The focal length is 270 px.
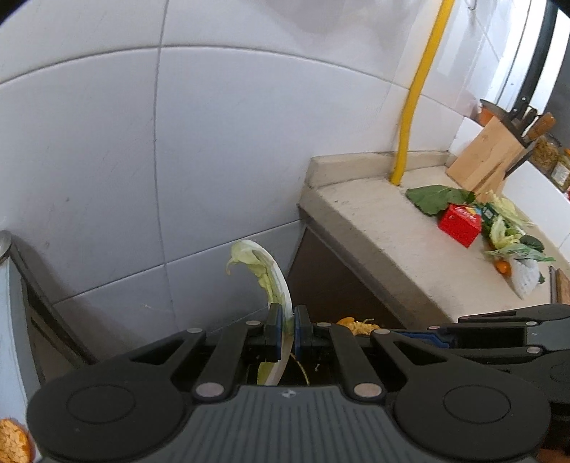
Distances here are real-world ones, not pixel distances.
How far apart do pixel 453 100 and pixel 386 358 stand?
66.3 cm

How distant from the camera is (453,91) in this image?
0.467 meters

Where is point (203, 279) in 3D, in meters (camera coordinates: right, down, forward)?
(-0.120, 0.070, 0.376)

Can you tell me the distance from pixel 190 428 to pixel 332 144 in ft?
1.195

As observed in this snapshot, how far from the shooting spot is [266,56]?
21.2cm

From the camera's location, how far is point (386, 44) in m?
0.277

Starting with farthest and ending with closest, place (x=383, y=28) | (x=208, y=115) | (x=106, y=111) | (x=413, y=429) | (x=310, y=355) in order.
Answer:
(x=383, y=28) > (x=208, y=115) > (x=106, y=111) > (x=310, y=355) > (x=413, y=429)

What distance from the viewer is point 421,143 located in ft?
1.744

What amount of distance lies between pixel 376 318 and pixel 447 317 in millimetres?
126

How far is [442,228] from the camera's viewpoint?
0.376 meters

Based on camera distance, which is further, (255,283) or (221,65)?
(255,283)

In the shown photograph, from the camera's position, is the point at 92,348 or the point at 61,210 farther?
the point at 92,348

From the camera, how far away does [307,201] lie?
1.254 ft

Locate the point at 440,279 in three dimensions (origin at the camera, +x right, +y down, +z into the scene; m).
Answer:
(0.192, 0.057, 0.287)

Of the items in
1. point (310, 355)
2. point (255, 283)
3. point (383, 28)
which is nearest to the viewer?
point (310, 355)

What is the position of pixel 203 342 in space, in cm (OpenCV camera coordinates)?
(-3.0, 4.0, 8.9)

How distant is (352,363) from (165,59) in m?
0.227

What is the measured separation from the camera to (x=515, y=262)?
11.96 inches

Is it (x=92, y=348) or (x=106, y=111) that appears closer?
(x=106, y=111)

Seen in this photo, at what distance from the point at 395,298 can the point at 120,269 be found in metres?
0.326

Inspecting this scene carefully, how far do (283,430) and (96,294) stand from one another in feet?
1.022

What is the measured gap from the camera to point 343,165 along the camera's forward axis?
0.378m

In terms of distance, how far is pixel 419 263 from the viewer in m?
0.301
